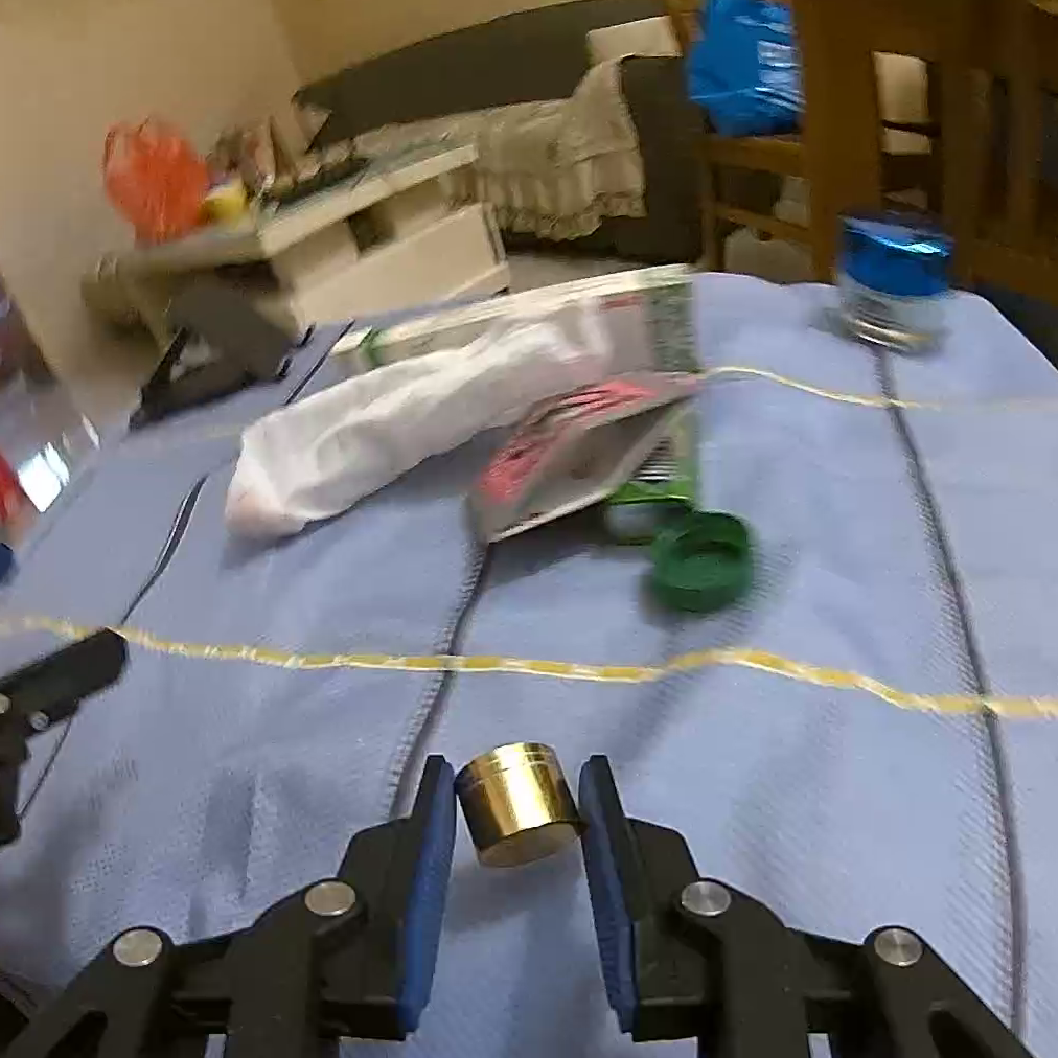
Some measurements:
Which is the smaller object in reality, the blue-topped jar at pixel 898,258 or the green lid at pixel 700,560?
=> The green lid
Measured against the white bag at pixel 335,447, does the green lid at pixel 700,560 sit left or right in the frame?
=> Right
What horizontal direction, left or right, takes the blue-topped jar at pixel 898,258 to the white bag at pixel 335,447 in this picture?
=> Left
